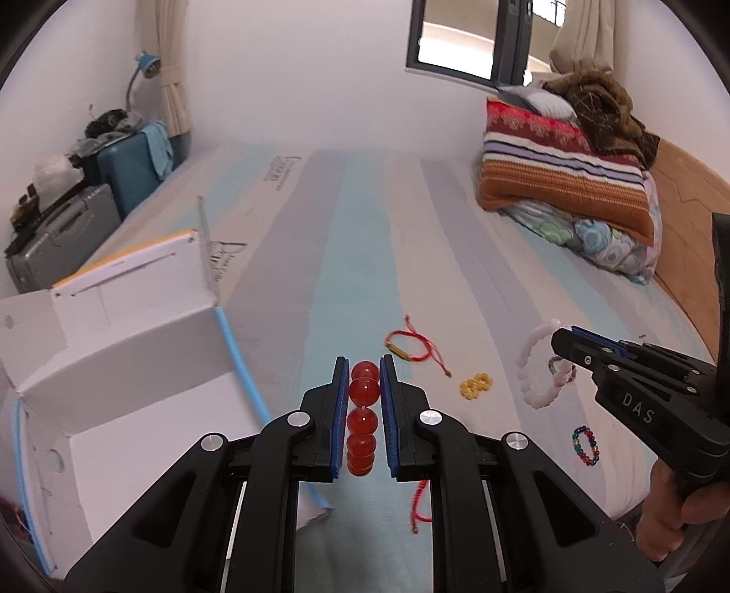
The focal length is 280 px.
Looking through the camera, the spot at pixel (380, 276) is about 21.1 inches away.
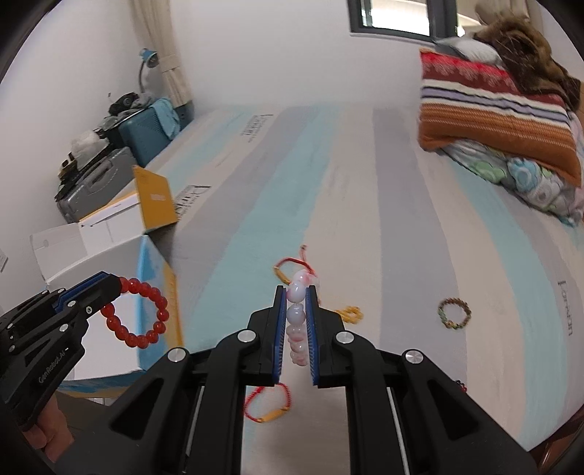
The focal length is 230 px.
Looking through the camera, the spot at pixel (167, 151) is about 34.7 inches away.
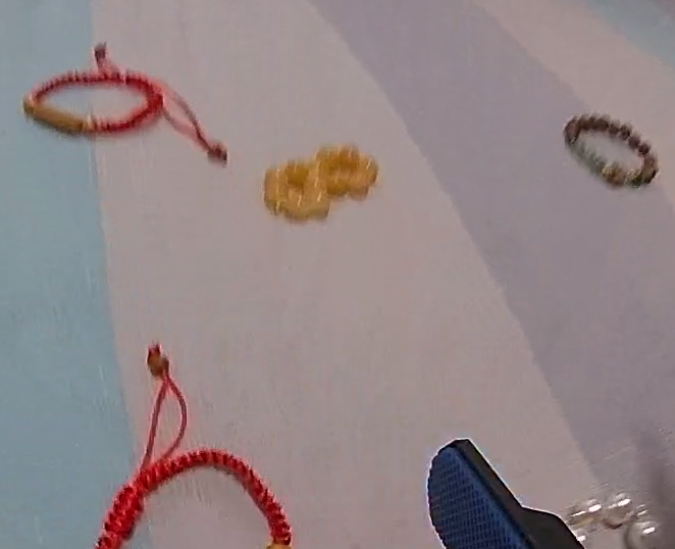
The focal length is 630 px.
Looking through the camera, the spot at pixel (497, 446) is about 7.9 inches away.
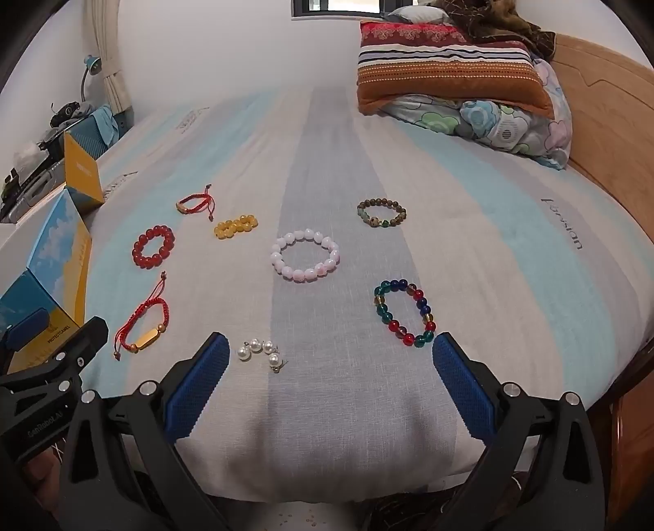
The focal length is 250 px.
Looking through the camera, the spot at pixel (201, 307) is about 8.8 inches away.
